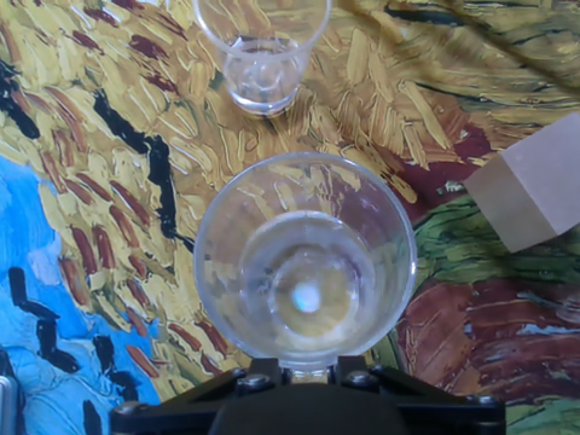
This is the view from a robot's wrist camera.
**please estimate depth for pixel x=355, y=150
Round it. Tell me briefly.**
In camera coordinates, pixel x=355, y=150 has a depth of 37 centimeters.

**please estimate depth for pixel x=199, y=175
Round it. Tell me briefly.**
In camera coordinates, pixel x=199, y=175 has a depth of 36 centimeters.

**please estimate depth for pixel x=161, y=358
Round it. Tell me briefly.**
In camera coordinates, pixel x=161, y=358 has a depth of 33 centimeters.

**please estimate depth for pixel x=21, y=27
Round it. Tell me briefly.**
In camera coordinates, pixel x=21, y=27 has a depth of 38 centimeters.

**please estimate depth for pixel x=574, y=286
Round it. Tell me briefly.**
In camera coordinates, pixel x=574, y=286 has a depth of 36 centimeters.

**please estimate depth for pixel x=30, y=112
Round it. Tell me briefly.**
In camera coordinates, pixel x=30, y=112 has a depth of 37 centimeters.

